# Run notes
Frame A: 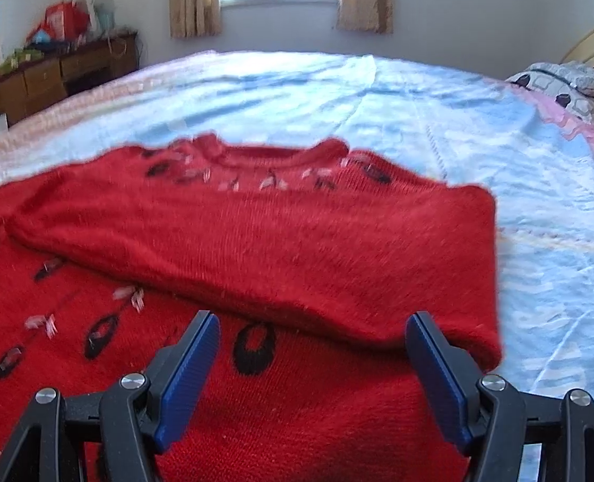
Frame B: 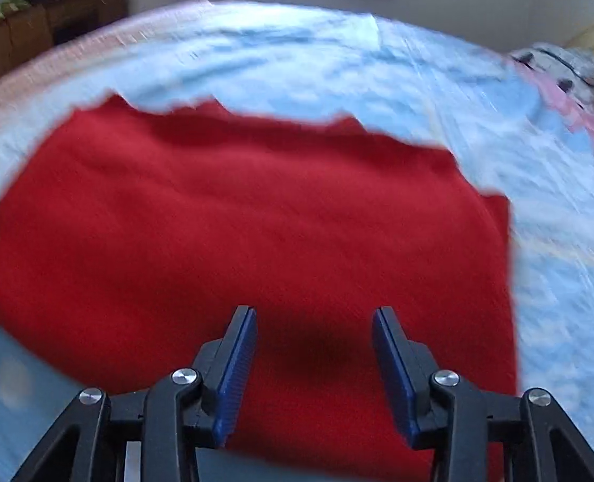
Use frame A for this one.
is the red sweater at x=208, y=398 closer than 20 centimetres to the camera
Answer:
Yes.
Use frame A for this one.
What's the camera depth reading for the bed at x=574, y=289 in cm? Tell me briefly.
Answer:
The bed at x=574, y=289 sits about 16.3 centimetres away.
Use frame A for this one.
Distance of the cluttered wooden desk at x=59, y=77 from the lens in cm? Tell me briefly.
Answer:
About 138.4 centimetres from the camera.
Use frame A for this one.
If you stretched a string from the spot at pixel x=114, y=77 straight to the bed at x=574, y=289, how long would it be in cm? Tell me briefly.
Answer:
Approximately 259.7 centimetres.
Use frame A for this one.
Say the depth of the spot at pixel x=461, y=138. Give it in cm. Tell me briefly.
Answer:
Depth: 37.8 centimetres.
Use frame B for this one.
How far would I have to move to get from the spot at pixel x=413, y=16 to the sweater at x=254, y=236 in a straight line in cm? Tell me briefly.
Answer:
My estimate is 206.6 centimetres.
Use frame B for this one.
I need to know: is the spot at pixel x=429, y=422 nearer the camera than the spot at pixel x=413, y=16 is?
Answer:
Yes.
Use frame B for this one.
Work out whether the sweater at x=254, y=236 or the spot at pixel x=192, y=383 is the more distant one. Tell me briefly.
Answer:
The sweater at x=254, y=236 sits farther back.
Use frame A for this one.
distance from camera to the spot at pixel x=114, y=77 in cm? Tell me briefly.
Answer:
I'd estimate 188.4 centimetres.
